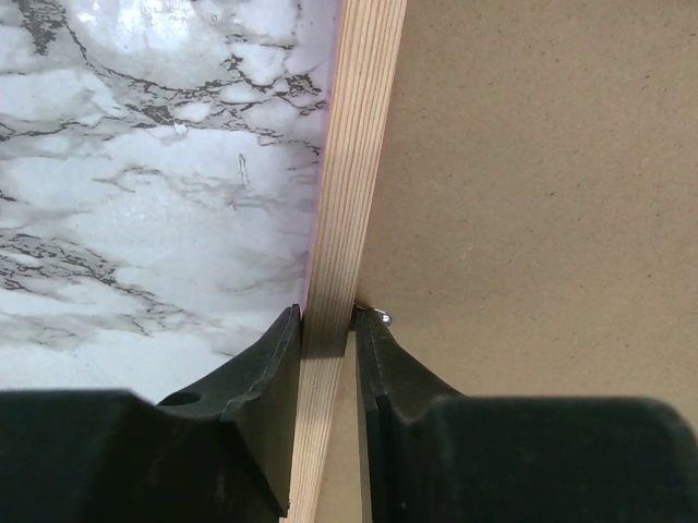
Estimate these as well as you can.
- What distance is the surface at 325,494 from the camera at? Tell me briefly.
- The z-distance from the camera to the surface at 325,494 is 0.205 metres.
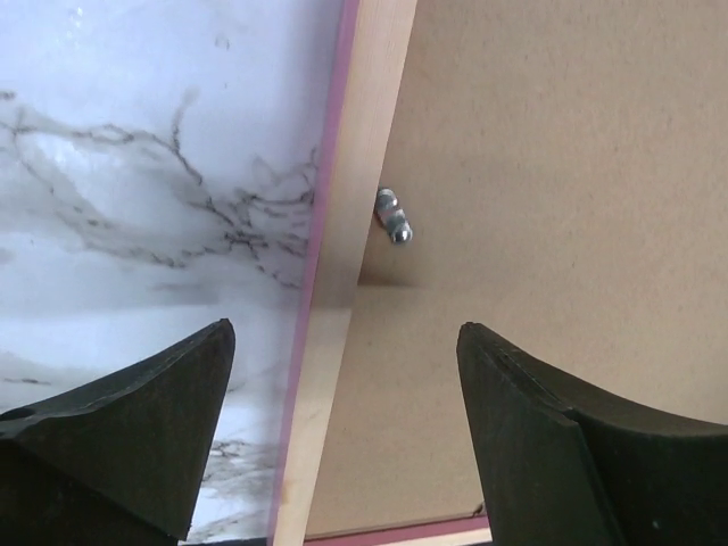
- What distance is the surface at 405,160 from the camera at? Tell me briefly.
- The z-distance from the camera to the surface at 405,160 is 0.147 metres.
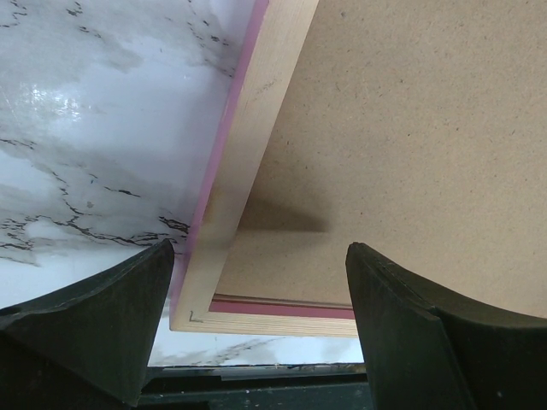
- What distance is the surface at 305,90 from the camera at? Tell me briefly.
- The z-distance from the camera to the surface at 305,90 is 0.134 metres.
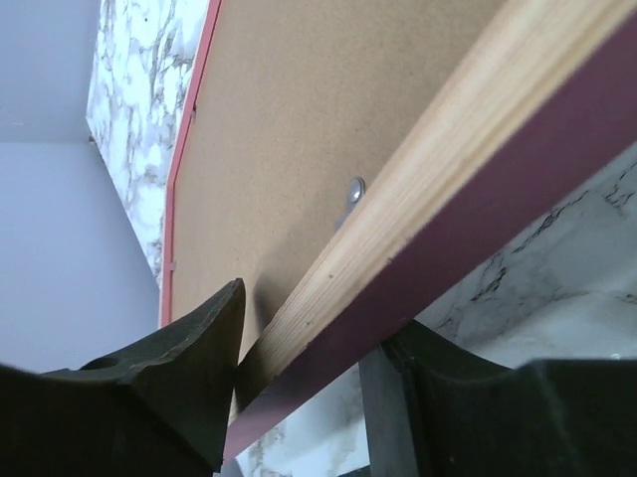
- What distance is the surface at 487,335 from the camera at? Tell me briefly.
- The z-distance from the camera to the surface at 487,335 is 0.234 metres.
